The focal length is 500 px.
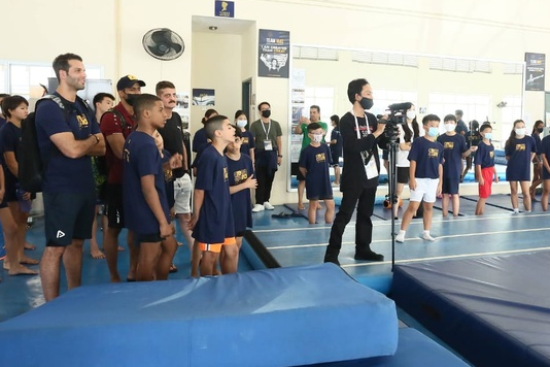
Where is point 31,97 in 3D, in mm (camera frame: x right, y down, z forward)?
(-3299, -1201, 7221)

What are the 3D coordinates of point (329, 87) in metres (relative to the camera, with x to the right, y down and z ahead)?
(1.21, -2.13, 10.76)

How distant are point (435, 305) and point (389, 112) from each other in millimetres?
1831

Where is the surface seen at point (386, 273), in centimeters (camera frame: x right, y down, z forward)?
(88, 70, 385)

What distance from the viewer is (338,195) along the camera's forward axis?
8744 mm

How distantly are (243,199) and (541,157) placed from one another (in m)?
6.07

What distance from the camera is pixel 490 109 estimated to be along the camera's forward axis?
38.2ft

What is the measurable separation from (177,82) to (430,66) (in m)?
6.70

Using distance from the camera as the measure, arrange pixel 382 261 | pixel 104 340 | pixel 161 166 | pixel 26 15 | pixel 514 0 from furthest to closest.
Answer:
pixel 514 0, pixel 26 15, pixel 382 261, pixel 161 166, pixel 104 340

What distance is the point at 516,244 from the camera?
17.9 ft

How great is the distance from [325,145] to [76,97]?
3777mm

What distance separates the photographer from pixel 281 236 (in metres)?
6.03

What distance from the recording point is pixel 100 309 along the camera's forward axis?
2380mm

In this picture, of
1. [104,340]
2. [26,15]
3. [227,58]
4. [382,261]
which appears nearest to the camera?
[104,340]

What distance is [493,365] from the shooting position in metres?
2.54

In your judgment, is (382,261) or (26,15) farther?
(26,15)

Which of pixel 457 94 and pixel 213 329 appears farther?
pixel 457 94

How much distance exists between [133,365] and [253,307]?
0.52 meters

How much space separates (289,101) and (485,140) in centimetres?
326

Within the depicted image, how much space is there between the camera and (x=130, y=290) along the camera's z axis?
2762mm

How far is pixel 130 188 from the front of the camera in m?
3.49

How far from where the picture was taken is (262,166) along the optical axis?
25.8 ft

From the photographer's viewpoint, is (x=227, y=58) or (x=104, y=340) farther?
(x=227, y=58)
